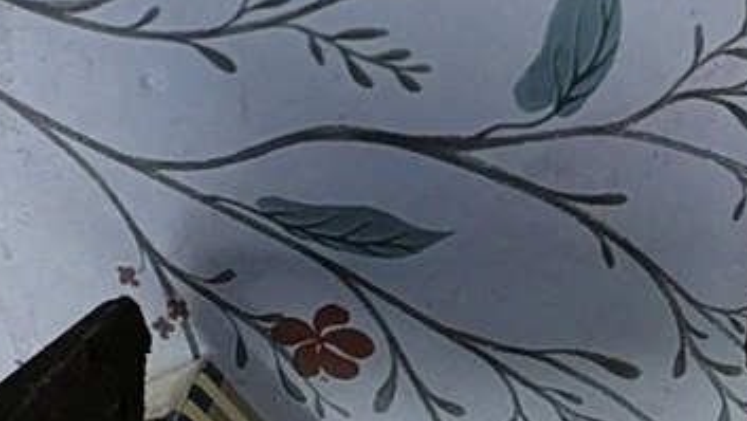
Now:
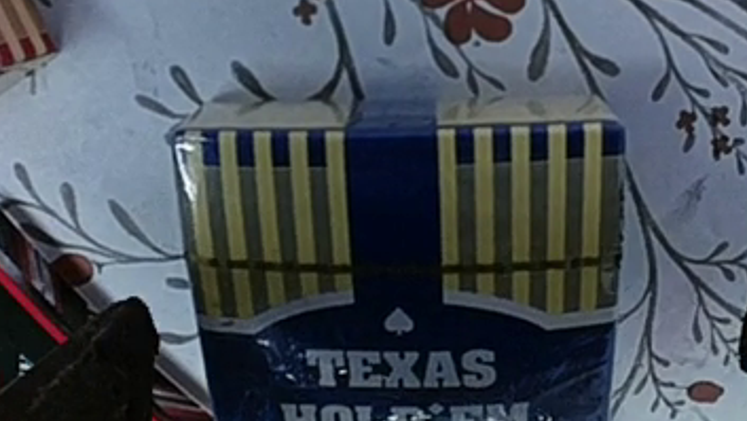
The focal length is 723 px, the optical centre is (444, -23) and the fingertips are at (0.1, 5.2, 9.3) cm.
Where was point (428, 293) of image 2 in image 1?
out of view
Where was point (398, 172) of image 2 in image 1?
out of view
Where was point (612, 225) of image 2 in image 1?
out of view
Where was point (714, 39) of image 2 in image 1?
[567, 392]
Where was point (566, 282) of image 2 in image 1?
out of view
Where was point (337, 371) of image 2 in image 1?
out of view
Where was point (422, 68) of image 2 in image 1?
[271, 391]
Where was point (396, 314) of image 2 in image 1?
out of view
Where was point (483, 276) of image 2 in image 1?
out of view
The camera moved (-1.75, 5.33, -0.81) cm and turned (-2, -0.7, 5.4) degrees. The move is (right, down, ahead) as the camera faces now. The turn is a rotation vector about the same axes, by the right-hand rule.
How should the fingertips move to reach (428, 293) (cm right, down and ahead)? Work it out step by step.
Same point in image 1: out of view, so can't triangulate
Estimated depth ≈ 9.7 cm
Right of the camera ≈ -0.2 cm
Down from the camera ≈ 4.5 cm
Offset = (right, down, depth) − fingertips = (-0.2, 4.5, 9.7) − (0.1, 5.2, 9.3) = (-0.3, -0.7, 0.4) cm
Between the fingers? maybe
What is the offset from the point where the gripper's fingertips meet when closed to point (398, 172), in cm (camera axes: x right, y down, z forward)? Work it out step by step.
Same point in image 1: out of view, so can't triangulate
Estimated depth ≈ 9.6 cm
Right of the camera = (x − centre x) × depth ÷ focal length = (398 − 444) × 9.6 ÷ 723 = -0.6 cm
Down from the camera = (y − centre y) × depth ÷ focal length = (172 − (-23)) × 9.6 ÷ 723 = 2.6 cm
Offset = (right, down, depth) − fingertips = (-0.6, 2.6, 9.6) − (0.1, 5.2, 9.3) = (-0.7, -2.6, 0.3) cm
Between the fingers? no
